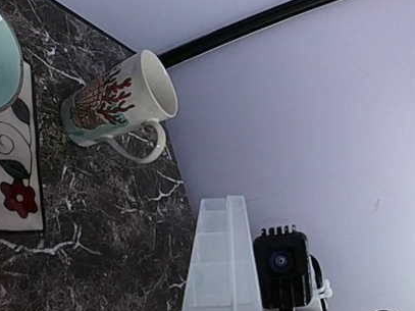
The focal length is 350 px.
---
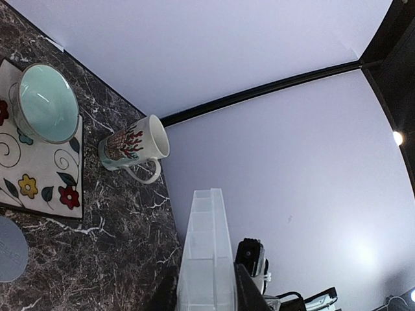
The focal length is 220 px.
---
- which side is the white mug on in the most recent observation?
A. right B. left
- B. left
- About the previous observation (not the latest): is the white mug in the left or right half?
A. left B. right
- A. left
